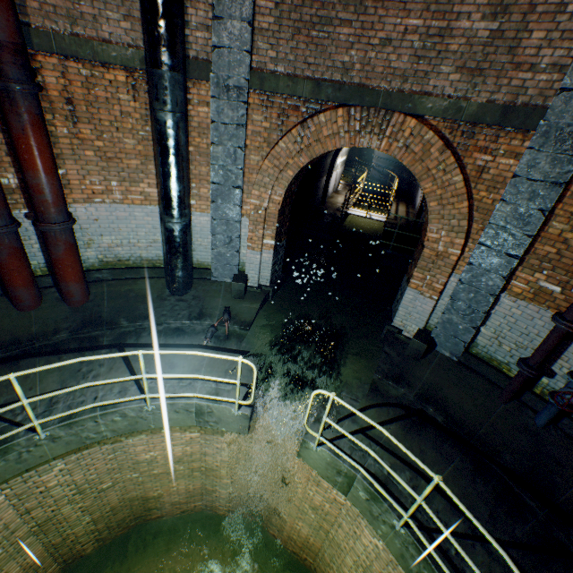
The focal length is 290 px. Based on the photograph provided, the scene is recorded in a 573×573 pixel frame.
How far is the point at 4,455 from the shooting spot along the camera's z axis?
13.1ft

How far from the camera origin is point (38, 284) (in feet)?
19.3

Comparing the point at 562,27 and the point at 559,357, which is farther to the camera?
the point at 559,357

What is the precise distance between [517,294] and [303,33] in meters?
5.91

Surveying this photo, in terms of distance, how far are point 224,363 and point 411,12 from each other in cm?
677

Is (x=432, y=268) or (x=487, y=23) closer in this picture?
(x=487, y=23)

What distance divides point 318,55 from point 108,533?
1119 centimetres

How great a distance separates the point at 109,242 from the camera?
254 inches

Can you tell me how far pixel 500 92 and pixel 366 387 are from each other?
5.42 metres

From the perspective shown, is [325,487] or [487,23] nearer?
[487,23]

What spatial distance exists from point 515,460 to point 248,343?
509 centimetres

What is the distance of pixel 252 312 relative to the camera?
695 cm

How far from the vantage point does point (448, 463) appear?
4.58 metres

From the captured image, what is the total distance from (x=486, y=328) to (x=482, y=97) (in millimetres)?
4037

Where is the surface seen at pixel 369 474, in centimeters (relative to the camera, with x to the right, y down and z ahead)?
(124, 280, 427)

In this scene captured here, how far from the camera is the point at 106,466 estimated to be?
5.66 metres

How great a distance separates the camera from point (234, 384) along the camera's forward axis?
17.4 ft

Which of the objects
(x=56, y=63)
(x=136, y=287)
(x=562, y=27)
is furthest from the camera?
(x=136, y=287)

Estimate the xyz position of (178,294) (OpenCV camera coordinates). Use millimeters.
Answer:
(-2618, 185, 6953)

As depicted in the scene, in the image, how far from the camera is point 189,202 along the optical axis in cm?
612

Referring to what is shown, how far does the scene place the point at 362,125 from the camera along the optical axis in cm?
532

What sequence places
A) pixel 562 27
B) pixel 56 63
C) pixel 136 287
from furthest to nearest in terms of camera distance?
pixel 136 287, pixel 56 63, pixel 562 27

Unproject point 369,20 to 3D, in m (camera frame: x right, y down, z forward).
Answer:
(1.36, -4.38, 4.71)
